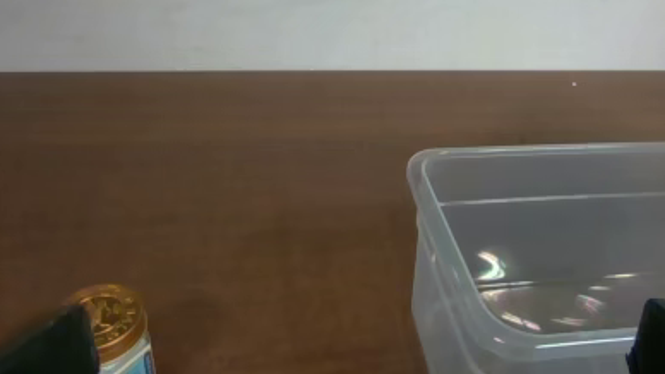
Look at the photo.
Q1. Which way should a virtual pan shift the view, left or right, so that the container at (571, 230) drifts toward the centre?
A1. right

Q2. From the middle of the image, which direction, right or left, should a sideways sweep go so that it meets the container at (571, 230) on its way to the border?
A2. right

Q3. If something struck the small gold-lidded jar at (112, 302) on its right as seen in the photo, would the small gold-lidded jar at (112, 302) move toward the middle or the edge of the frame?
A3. the edge

